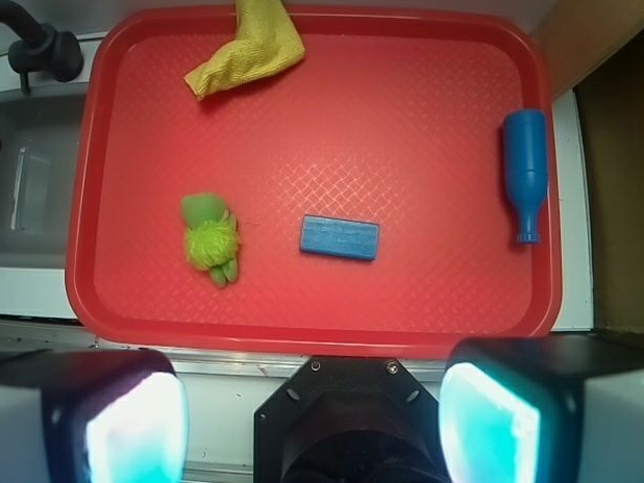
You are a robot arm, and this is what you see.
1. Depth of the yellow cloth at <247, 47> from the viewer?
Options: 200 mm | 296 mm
296 mm
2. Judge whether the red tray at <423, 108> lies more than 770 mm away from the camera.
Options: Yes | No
No
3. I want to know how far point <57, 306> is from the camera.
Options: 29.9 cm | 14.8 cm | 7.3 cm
29.9 cm
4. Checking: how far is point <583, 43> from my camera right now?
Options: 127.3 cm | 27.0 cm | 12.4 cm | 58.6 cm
27.0 cm
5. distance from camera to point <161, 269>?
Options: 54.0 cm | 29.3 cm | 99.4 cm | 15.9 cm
29.3 cm
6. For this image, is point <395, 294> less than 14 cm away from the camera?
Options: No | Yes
No
